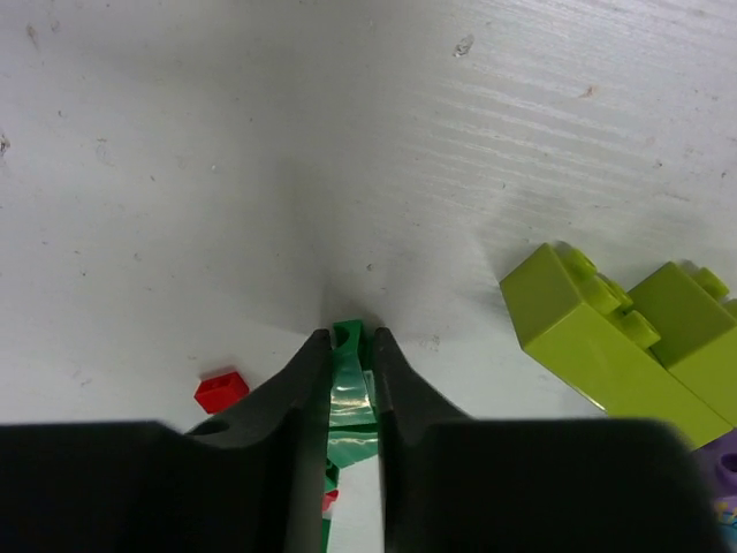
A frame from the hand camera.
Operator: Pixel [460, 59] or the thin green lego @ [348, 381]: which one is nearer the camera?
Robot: Pixel [460, 59]
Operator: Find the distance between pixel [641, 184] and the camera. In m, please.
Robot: 0.12m
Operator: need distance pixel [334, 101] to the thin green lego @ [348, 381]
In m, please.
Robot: 0.08m
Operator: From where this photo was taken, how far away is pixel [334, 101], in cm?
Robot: 11cm
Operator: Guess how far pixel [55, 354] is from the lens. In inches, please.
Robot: 6in
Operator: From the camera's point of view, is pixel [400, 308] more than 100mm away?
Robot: Yes
